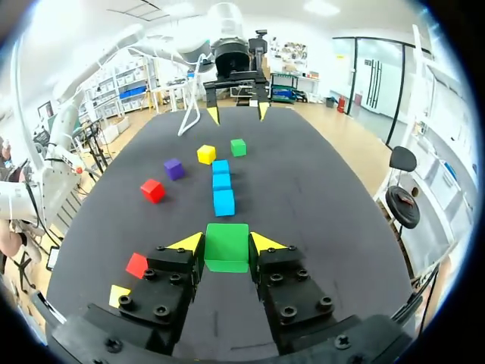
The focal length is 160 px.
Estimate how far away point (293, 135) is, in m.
0.468
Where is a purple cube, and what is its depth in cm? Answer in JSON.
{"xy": [174, 168], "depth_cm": 31.0}
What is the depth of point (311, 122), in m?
2.557
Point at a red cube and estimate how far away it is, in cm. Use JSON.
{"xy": [152, 189], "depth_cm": 25.7}
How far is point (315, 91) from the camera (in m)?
3.752
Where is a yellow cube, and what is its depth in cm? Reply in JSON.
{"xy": [206, 153], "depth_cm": 34.3}
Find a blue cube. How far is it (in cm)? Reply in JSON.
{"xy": [224, 205], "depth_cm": 23.5}
